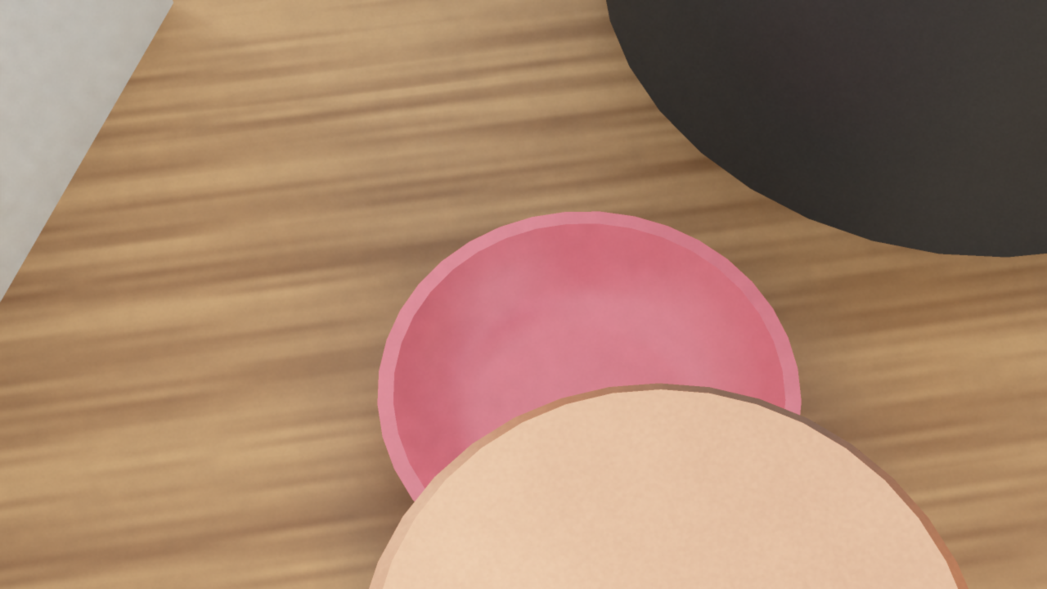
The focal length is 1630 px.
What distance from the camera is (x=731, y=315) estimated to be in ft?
1.069

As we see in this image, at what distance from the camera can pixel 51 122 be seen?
34.3cm

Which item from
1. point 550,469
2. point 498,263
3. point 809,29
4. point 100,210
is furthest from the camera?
point 100,210

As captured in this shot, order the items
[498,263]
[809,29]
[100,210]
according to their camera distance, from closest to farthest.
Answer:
[809,29] < [498,263] < [100,210]

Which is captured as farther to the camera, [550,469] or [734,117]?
[734,117]

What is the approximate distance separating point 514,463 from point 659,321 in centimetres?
13.1

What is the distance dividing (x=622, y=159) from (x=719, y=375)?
0.200ft

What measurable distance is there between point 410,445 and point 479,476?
10.4 centimetres

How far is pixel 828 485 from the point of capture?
0.674 feet

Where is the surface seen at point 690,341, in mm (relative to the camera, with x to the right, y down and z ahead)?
(34, 10, 331)

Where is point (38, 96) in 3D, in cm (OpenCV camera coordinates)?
(-9.9, -4.1, 33.4)

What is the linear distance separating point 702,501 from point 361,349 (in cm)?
14.5

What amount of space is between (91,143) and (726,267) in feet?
0.475

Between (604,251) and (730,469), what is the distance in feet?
0.432

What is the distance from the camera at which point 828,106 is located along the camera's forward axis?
1.051ft

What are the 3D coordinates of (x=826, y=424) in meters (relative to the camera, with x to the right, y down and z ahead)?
(0.061, 0.026, 0.328)

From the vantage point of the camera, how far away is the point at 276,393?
0.331 metres

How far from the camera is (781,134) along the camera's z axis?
33.6 cm

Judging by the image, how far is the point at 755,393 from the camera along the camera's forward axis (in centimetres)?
31.9

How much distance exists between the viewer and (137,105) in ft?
1.213

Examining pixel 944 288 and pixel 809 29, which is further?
pixel 944 288

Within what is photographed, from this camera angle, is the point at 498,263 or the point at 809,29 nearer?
the point at 809,29

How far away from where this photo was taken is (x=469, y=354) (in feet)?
1.080
